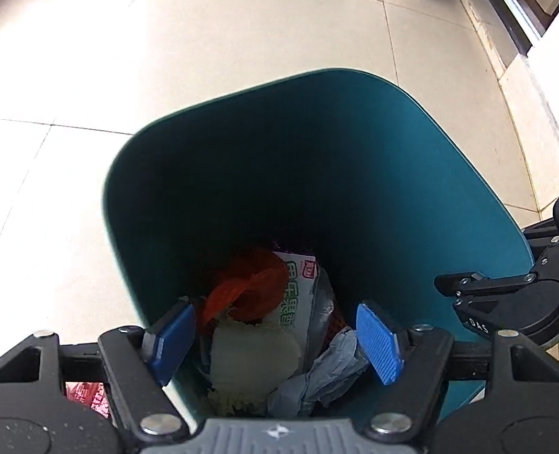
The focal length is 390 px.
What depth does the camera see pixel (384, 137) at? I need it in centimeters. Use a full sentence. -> The z-distance from the camera to pixel (384, 137) is 30.6 cm.
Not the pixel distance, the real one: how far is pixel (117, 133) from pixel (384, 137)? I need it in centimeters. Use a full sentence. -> The distance separating pixel (117, 133) and pixel (384, 137) is roughly 43.2 cm.
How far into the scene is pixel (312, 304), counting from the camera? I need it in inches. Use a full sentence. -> Pixel (312, 304) sits 16.1 in from the camera.
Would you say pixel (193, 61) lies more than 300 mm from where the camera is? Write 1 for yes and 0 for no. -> 1
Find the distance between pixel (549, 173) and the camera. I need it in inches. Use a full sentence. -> Pixel (549, 173) sits 23.6 in from the camera.
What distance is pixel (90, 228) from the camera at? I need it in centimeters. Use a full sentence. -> In camera coordinates, pixel (90, 228) has a depth of 48.5 cm.
